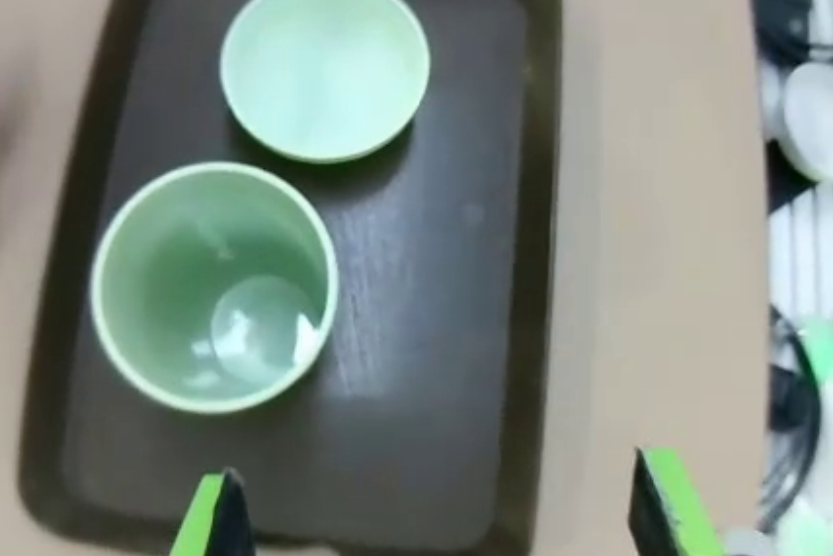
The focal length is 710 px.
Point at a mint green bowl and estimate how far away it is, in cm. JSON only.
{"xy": [324, 67], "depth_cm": 41.3}
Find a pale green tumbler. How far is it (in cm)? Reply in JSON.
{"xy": [211, 287], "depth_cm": 37.2}
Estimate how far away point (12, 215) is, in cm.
40.6
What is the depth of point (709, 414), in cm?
40.5
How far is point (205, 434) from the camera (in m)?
0.381
